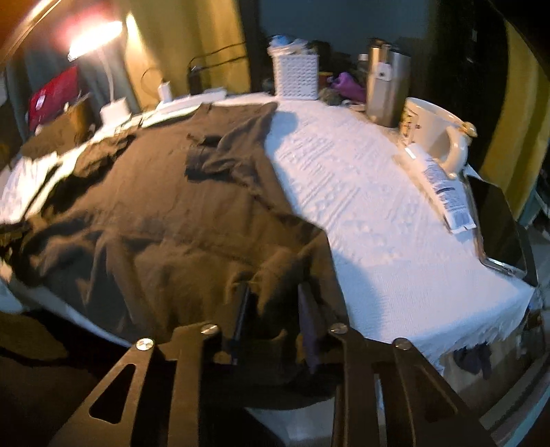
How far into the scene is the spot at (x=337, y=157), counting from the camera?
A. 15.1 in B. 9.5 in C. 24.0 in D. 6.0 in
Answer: B. 9.5 in
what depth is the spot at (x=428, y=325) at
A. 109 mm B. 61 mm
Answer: A. 109 mm
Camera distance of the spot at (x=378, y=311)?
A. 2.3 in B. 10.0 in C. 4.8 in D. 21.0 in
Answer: C. 4.8 in
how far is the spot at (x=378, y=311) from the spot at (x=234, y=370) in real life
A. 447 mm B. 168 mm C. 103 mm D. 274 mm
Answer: C. 103 mm
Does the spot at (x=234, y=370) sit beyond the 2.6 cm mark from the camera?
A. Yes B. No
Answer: A. Yes
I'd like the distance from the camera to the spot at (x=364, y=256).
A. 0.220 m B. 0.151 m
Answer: B. 0.151 m
